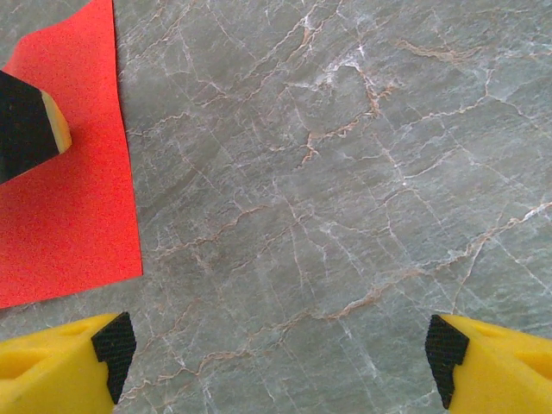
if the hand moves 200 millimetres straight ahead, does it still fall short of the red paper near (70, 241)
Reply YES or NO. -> NO
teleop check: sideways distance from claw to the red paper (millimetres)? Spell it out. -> left one hundred twenty-nine millimetres
